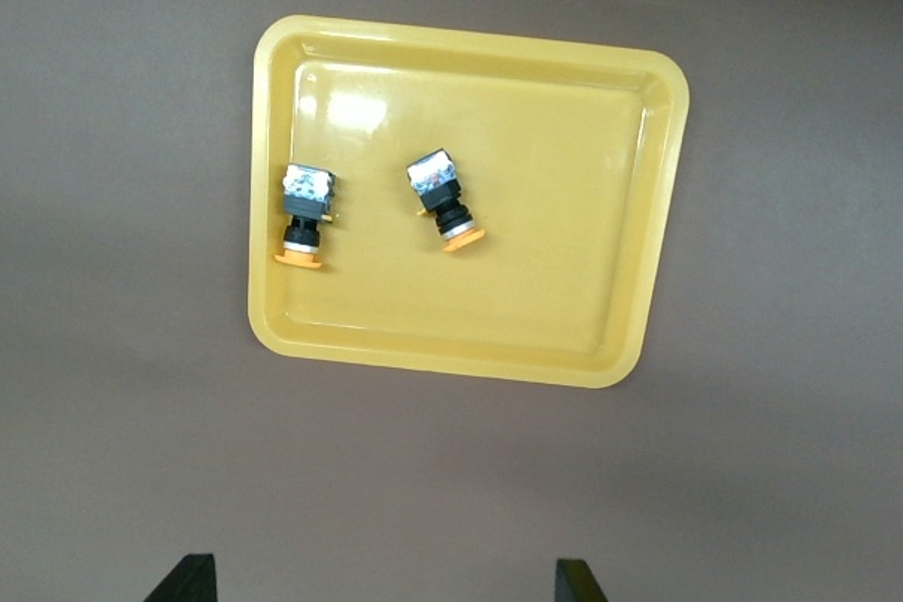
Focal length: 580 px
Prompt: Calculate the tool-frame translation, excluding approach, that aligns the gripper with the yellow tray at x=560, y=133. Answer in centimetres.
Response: right 12.1 and up 20.8

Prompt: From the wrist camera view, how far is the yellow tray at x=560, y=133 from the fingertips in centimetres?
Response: 41.0

